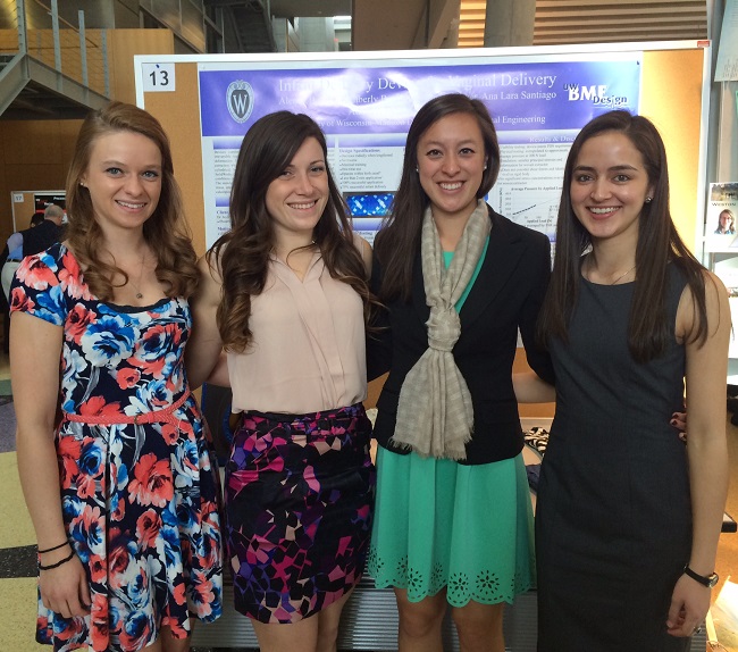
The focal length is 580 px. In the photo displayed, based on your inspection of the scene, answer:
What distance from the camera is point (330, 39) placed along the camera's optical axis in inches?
736

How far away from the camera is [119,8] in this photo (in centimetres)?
1083

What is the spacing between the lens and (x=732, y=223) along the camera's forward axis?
262cm

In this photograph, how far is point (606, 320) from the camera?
1.30 metres

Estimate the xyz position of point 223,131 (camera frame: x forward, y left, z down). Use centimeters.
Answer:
(267, 67, -90)

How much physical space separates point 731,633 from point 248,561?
73.5 inches

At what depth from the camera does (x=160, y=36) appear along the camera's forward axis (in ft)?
32.0

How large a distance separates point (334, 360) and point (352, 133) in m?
1.54

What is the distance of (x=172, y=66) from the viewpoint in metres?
2.62

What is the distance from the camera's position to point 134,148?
4.44ft

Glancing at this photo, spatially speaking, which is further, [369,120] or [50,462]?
[369,120]

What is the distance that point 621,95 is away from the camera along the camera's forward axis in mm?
2545

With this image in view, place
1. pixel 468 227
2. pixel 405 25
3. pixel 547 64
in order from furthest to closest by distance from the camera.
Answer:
pixel 405 25, pixel 547 64, pixel 468 227

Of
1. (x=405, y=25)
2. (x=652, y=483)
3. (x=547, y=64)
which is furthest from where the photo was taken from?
(x=405, y=25)

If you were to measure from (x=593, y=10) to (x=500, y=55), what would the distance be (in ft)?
14.3

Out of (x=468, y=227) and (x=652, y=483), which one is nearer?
(x=652, y=483)

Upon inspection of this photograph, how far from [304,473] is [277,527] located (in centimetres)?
15

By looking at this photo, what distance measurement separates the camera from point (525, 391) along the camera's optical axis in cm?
167

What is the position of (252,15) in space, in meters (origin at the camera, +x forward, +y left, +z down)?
(15.57, 3.13, -8.36)

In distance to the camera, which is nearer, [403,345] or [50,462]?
[50,462]

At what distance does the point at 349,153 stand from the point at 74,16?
10880mm

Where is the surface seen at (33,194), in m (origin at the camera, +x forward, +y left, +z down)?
(8.66, 5.03, -1.96)

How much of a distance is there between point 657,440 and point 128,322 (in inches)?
47.3
